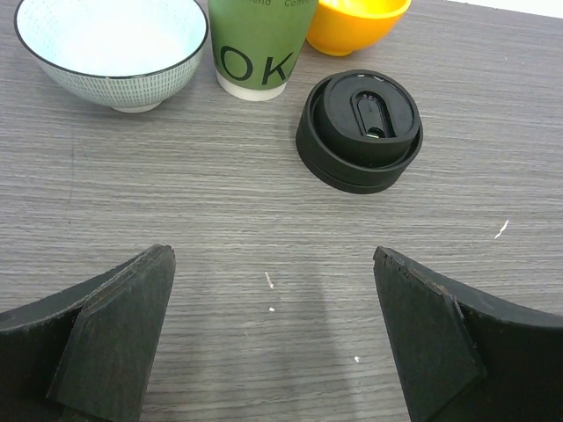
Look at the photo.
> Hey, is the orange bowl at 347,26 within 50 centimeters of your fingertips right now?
Yes
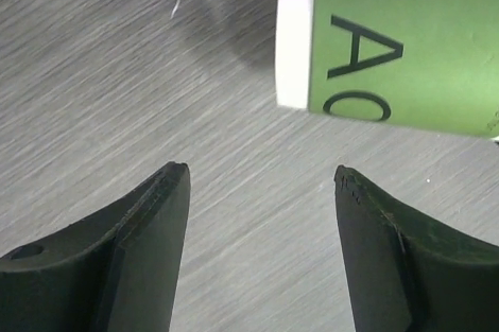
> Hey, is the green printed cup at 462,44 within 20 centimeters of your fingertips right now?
Yes
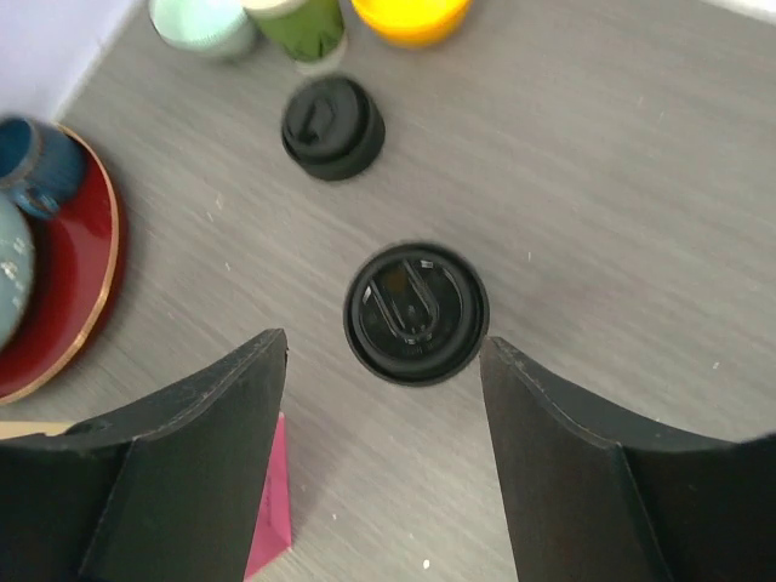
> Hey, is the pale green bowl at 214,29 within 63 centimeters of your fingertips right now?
Yes
